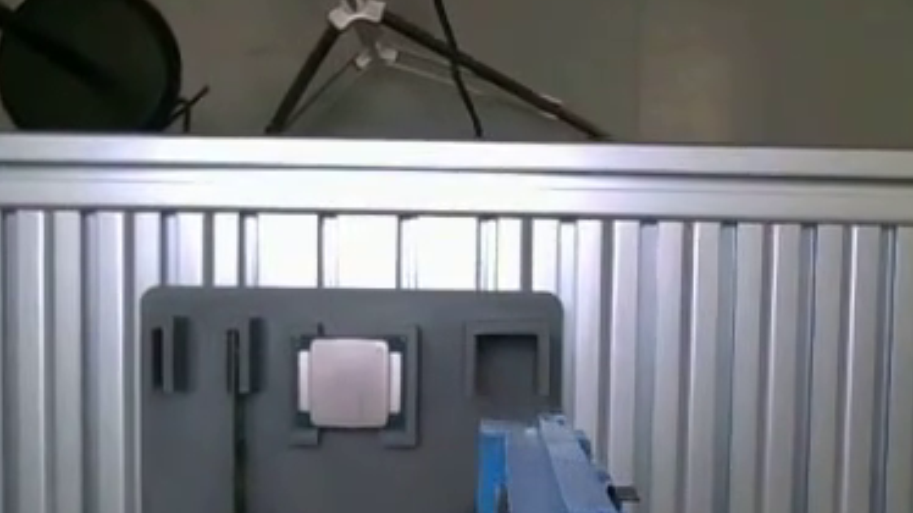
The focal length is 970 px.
I'm about to grab the small processor chip. How wide is it? Approximately 0.050 meters
Say the depth of the grey fixture plate. Approximately 0.470 meters
